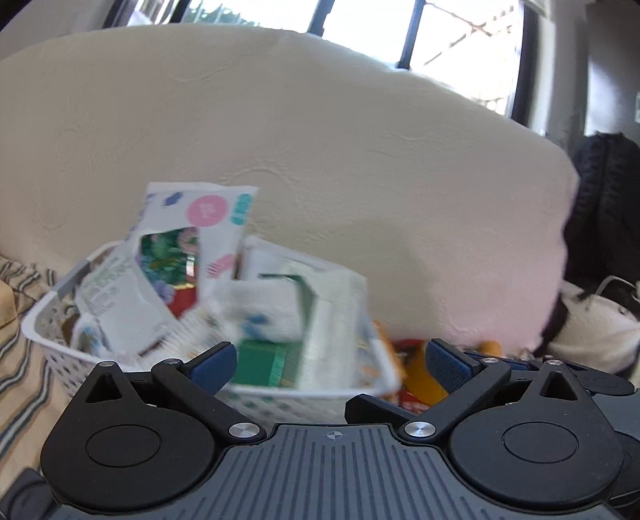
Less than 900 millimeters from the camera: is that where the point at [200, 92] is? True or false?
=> true
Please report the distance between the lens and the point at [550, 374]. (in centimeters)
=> 7.7 centimeters
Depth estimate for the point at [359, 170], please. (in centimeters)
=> 41.8 centimeters
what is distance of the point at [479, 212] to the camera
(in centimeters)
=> 45.3 centimeters
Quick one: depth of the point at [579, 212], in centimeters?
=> 53.2 centimeters
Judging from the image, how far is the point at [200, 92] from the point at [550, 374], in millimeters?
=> 505 millimeters
